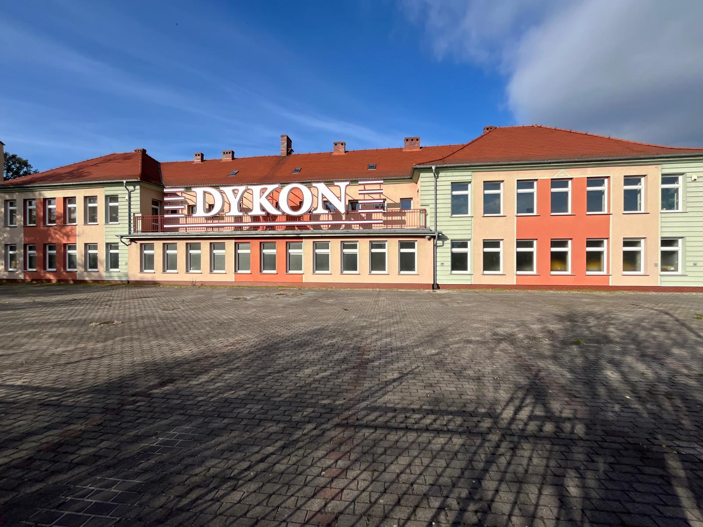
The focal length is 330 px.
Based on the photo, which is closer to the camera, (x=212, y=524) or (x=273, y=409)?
(x=212, y=524)

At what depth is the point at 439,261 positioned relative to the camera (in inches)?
744

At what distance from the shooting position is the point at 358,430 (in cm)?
348

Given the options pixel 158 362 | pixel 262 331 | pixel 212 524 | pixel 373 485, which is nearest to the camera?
pixel 212 524

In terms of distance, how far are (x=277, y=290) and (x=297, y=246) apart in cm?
379

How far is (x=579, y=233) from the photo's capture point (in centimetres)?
1792

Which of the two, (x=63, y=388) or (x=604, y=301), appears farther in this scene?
(x=604, y=301)

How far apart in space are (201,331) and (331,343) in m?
3.47

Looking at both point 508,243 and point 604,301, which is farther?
point 508,243

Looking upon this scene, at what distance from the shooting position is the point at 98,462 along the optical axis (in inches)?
114

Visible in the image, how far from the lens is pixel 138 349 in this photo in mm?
6504

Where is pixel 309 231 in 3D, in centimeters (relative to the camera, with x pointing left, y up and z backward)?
(259, 197, -1998)

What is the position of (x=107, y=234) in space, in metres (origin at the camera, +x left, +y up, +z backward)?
(16.78, 2.01, -22.53)

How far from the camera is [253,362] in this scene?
566cm

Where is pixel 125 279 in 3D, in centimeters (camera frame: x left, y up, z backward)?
(1541, -109, -2230)

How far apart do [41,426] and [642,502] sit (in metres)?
5.61

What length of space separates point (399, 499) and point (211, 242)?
21.6 m

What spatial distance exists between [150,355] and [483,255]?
17.2 m

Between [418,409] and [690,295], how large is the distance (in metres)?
19.9

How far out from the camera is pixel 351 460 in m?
2.96

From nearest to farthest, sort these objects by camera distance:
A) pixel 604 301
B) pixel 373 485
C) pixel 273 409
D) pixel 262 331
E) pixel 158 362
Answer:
pixel 373 485
pixel 273 409
pixel 158 362
pixel 262 331
pixel 604 301

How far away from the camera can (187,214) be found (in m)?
20.7
